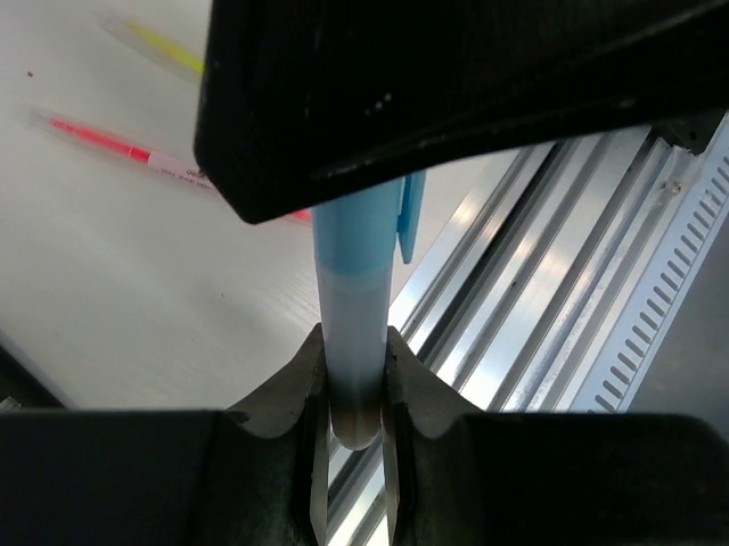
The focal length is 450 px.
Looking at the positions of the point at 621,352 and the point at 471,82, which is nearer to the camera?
the point at 471,82

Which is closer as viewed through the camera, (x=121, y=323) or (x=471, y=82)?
(x=471, y=82)

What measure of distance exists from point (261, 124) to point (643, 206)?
32.9cm

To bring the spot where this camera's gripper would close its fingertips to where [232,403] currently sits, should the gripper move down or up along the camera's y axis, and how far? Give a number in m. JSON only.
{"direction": "down", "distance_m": 0.044}

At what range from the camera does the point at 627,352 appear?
29.3 centimetres

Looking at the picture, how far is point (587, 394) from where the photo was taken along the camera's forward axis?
28.2 centimetres

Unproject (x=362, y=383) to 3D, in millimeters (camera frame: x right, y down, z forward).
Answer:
(-1, 26, 109)

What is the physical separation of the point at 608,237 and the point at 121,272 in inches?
11.54

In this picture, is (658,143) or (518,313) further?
(658,143)

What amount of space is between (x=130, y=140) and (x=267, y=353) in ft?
0.408

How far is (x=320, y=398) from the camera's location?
0.091 m

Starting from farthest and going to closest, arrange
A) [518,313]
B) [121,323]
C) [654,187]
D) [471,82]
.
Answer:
1. [654,187]
2. [518,313]
3. [121,323]
4. [471,82]

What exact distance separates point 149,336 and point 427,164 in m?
0.200

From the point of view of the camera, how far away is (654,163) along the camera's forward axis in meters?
0.311

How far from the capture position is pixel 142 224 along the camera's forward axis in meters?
0.214

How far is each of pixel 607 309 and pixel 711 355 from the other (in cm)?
9.9

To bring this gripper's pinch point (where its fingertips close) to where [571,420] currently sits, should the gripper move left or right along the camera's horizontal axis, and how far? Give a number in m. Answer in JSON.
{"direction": "right", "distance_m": 0.018}

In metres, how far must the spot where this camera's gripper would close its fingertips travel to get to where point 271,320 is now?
0.093

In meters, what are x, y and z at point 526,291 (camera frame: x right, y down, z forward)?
(0.100, 0.009, 0.275)

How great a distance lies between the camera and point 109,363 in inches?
8.13

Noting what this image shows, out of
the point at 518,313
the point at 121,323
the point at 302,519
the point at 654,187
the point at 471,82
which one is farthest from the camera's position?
the point at 654,187

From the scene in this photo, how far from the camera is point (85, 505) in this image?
3.0 centimetres

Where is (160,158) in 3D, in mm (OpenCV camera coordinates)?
(-100, -57, 213)

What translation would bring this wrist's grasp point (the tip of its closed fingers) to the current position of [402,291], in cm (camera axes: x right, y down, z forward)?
(2.3, -1.1, 10.3)

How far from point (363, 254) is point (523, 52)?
4.8 centimetres

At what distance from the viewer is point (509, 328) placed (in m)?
0.270

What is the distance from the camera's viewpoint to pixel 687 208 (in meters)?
0.315
